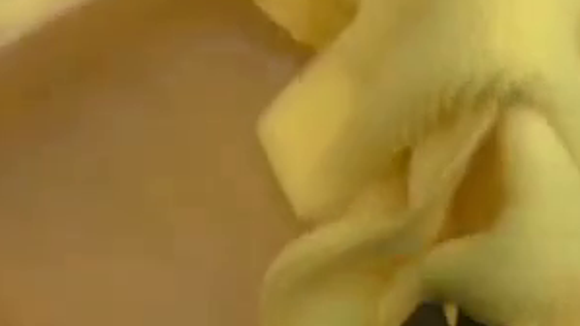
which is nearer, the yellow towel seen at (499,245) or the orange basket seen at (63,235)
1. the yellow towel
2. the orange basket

1

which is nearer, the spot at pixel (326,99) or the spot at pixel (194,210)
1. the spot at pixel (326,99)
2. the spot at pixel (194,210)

1

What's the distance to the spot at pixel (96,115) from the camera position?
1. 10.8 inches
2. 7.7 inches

2

